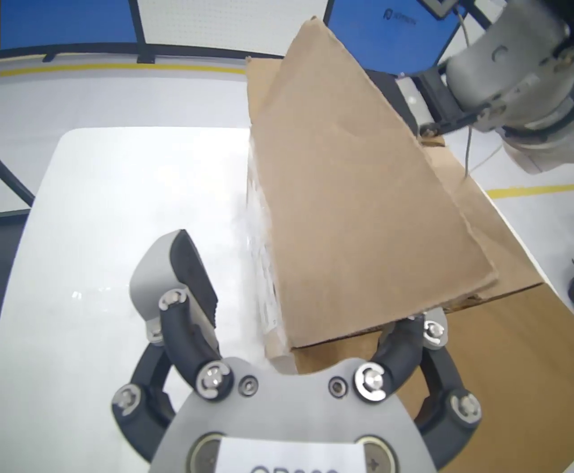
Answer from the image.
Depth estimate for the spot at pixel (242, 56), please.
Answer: The camera is 6.0ft from the spot at pixel (242, 56).
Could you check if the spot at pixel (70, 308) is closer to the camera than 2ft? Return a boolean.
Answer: true
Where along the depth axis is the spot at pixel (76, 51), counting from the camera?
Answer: 5.0ft, roughly.
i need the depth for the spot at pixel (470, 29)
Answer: It's about 6.4ft away.
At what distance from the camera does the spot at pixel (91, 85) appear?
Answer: The camera is 4.6ft from the spot at pixel (91, 85).
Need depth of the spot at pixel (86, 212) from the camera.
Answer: Around 1.0ft.
